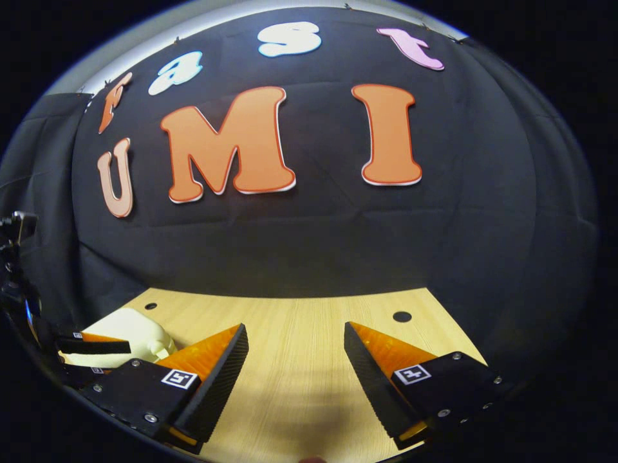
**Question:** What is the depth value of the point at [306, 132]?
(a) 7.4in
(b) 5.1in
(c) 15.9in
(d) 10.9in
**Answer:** (c)

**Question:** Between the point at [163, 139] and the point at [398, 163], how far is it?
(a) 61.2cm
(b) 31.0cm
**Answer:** (a)

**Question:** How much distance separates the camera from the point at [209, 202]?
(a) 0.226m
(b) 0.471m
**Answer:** (b)

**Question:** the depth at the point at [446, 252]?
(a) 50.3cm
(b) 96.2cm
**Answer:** (a)

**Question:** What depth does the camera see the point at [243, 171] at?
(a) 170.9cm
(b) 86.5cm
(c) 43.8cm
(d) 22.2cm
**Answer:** (c)

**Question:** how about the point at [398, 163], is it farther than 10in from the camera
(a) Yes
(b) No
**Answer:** (a)

